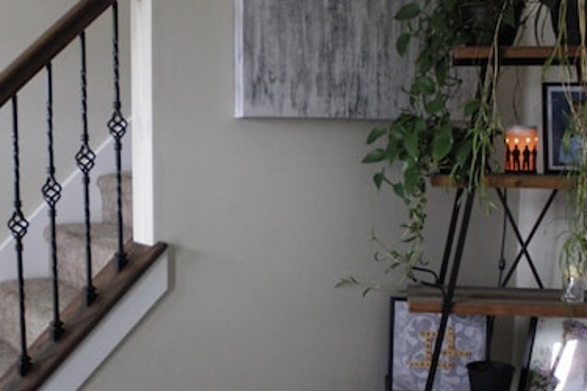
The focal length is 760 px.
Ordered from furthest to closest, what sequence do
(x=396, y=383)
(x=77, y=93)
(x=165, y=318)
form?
(x=77, y=93), (x=396, y=383), (x=165, y=318)

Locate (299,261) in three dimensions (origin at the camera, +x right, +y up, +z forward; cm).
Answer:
(2, -20, 229)

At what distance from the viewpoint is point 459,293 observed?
2.34m

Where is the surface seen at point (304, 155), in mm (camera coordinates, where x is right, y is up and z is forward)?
(31, 118, 2292)

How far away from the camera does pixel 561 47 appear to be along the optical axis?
210cm

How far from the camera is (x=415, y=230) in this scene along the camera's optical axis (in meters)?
2.35

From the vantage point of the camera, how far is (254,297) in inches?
86.9

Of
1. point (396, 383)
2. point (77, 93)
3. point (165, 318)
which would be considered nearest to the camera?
point (165, 318)

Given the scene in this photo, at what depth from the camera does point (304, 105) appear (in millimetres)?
2231

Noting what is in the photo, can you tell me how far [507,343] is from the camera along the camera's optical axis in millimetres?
2839

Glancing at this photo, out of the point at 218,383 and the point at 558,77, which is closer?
the point at 218,383

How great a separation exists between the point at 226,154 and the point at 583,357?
122cm

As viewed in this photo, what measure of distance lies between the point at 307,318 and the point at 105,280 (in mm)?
649

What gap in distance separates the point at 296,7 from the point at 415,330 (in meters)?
1.06

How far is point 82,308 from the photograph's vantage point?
195 cm

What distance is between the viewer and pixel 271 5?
7.09ft

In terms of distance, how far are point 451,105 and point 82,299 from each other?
54.7 inches

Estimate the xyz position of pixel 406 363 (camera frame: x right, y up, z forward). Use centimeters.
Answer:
(35, -53, 243)

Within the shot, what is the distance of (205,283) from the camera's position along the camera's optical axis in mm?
2107

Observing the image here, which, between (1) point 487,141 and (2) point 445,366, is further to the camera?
(2) point 445,366

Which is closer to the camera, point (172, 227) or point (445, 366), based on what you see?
point (172, 227)

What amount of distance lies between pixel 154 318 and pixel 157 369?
14cm

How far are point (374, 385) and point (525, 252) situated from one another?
64 cm
